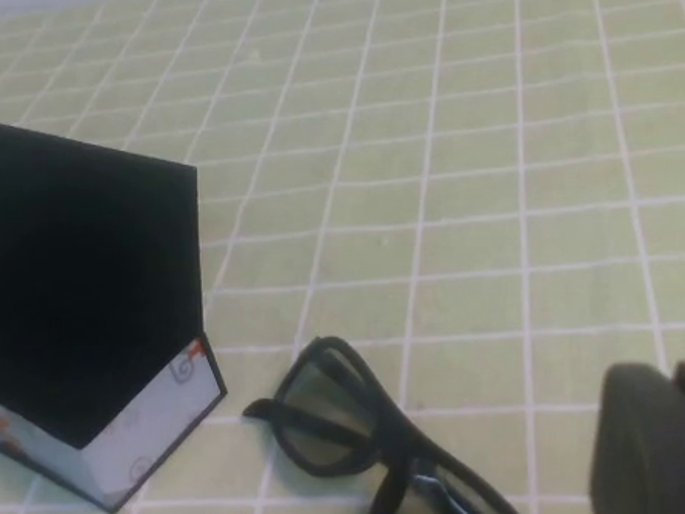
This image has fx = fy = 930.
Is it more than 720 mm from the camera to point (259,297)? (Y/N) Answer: N
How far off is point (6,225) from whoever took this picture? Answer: approximately 416 mm
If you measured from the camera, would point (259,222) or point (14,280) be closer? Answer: point (14,280)
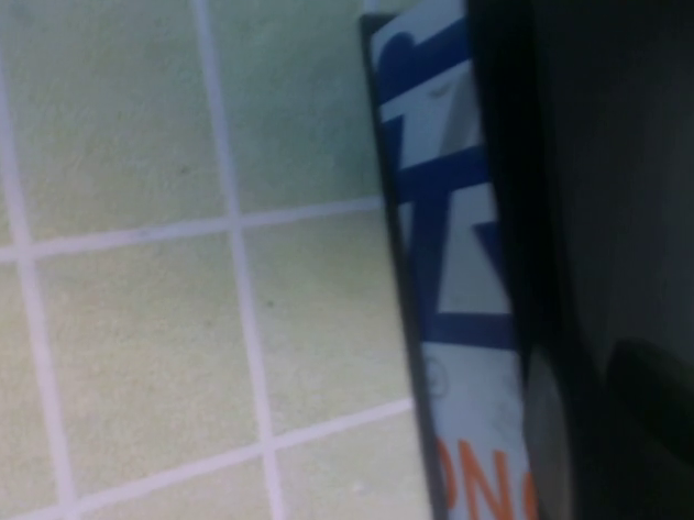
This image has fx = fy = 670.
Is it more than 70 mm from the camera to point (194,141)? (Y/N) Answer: Y
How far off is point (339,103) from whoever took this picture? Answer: approximately 153 mm
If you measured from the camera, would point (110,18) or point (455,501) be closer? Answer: point (110,18)
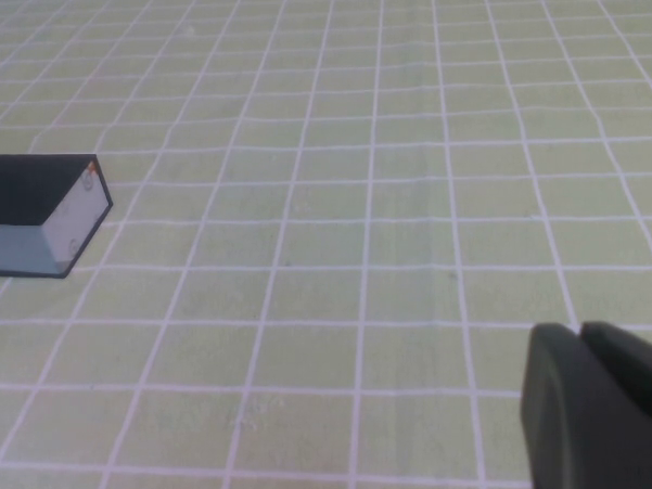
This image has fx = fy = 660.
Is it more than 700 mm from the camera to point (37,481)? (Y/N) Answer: N
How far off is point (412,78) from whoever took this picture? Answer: approximately 525 mm
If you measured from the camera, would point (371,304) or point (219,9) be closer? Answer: point (371,304)
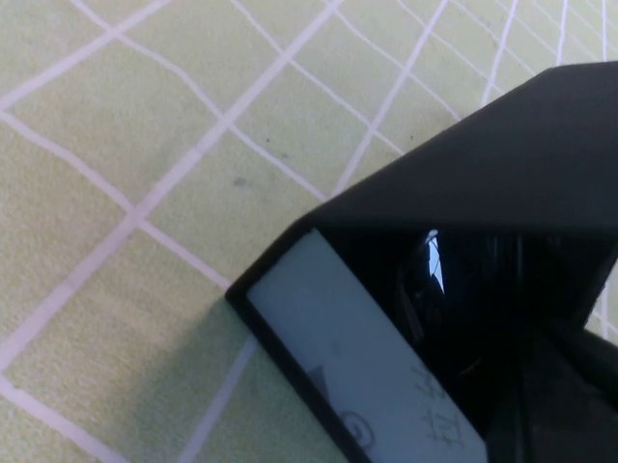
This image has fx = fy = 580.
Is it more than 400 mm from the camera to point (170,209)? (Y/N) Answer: N
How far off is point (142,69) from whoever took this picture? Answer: approximately 163 mm
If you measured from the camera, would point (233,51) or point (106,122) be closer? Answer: point (106,122)
